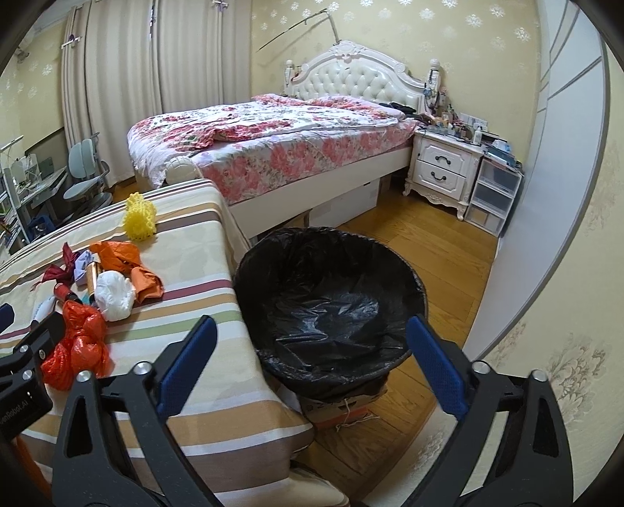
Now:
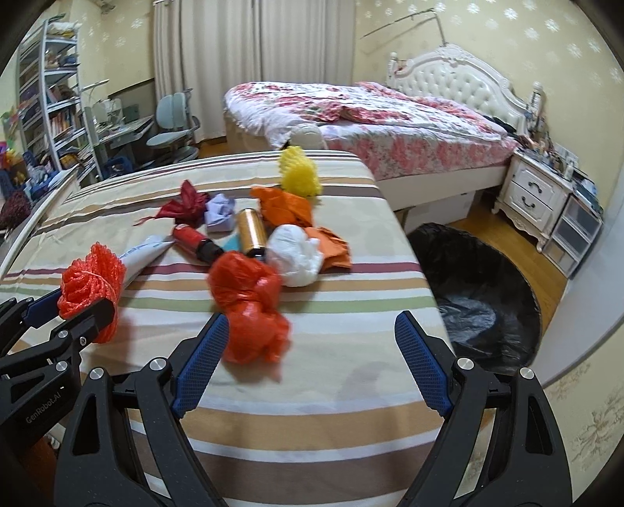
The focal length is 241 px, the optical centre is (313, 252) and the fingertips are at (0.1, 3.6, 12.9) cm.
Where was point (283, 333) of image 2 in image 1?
[105, 358]
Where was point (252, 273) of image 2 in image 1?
[79, 315]
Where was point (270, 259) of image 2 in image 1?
[95, 302]
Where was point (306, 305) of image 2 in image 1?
[126, 334]
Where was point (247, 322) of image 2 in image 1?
[77, 353]
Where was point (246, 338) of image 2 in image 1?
[77, 365]
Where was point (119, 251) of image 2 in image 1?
[30, 313]
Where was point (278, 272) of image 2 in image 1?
[100, 311]
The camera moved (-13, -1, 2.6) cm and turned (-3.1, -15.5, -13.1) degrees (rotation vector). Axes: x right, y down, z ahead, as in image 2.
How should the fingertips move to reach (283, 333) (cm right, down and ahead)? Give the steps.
Same point in image 1: (105, 358)
Lens distortion: too large to triangulate
Estimated depth ~ 15.2 cm
Right of the camera ~ -2.0 cm
Down from the camera ~ 5.4 cm
From the fingertips = (right, down, depth) - fingertips = (-2.0, 5.4, 15.2) - (0.1, 3.6, 12.9) = (-2.1, 1.8, 2.3) cm
Is that point where the fingertips would close? no
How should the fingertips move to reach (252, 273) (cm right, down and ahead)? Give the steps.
Same point in image 1: (79, 315)
Lens distortion: too large to triangulate
Estimated depth ~ 15.4 cm
Right of the camera = (x - centre x) * depth / focal length = (252 - 313) * 15.4 / 241 = -3.9 cm
Down from the camera = (y - centre y) * depth / focal length = (273 - 252) * 15.4 / 241 = 1.3 cm
From the fingertips = (right, down, depth) - fingertips = (-3.9, 1.3, 15.4) - (0.1, 3.6, 12.9) = (-4.0, -2.3, 2.5) cm
Is that point where the fingertips would close? no
